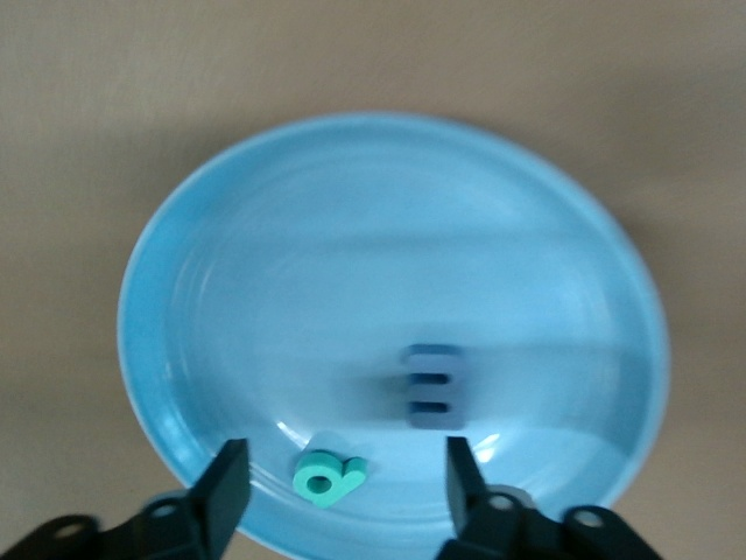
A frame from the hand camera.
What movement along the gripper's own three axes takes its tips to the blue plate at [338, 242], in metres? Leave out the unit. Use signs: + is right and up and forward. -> (-0.003, 0.078, 0.006)
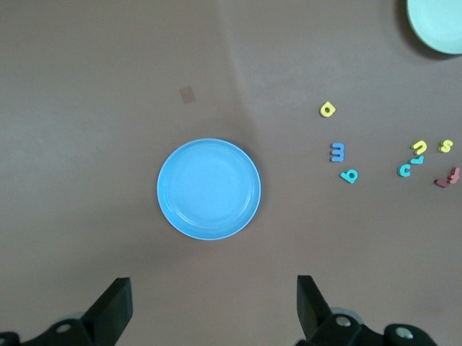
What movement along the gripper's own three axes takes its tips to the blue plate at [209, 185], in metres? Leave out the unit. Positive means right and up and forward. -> (-0.037, 0.009, 0.392)
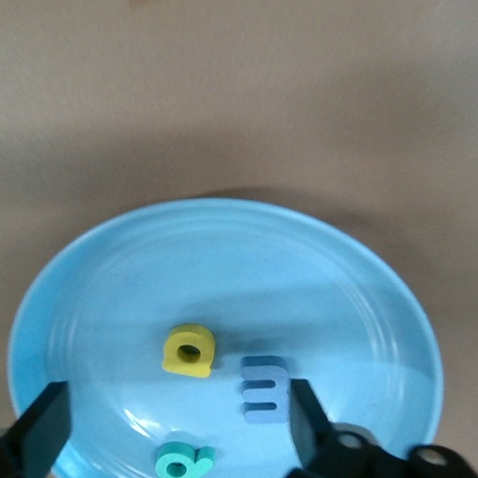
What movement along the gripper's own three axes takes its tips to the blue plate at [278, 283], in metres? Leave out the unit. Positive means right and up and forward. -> (0.043, 0.043, 0.014)
